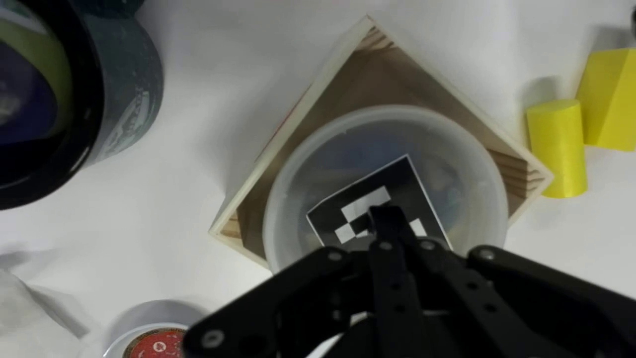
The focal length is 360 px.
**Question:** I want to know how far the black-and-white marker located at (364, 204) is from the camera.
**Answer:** Looks like 17.0 centimetres.

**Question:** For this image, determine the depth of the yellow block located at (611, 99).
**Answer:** Roughly 22.5 centimetres from the viewpoint.

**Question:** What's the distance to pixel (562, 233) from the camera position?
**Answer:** Close to 28.4 centimetres.

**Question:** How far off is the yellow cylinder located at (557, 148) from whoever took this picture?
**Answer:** Depth: 23.7 centimetres.

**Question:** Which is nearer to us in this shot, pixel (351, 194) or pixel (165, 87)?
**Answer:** It's pixel (351, 194).

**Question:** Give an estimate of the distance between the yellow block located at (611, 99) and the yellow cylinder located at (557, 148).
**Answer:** 4.1 centimetres or so.

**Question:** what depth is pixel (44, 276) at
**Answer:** About 25.1 centimetres.

